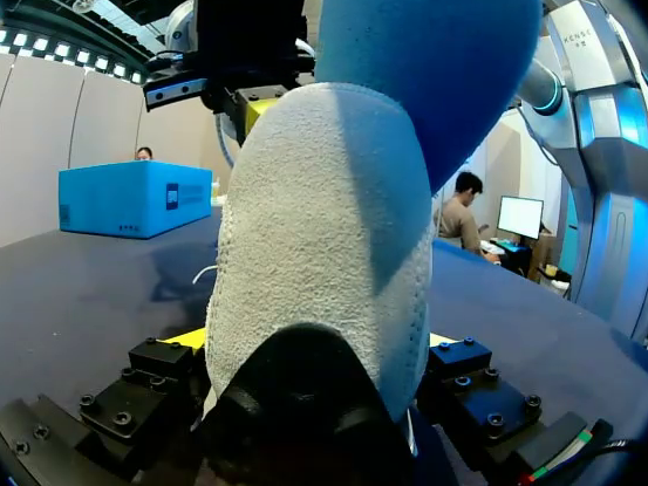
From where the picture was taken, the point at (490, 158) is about 210 cm away.
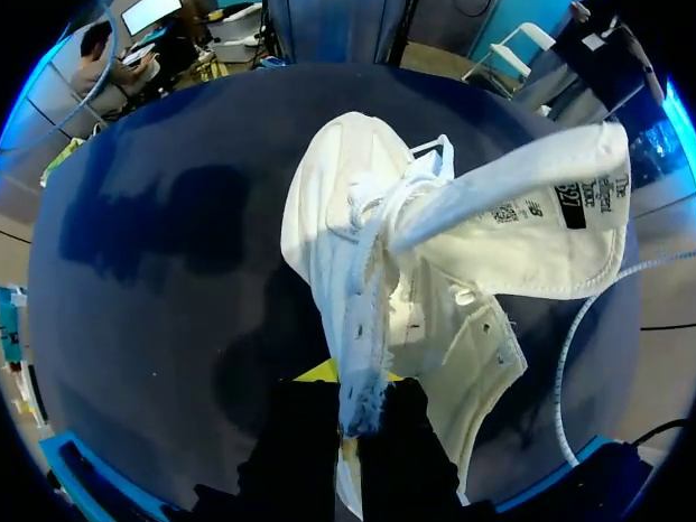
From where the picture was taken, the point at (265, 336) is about 18 cm away.
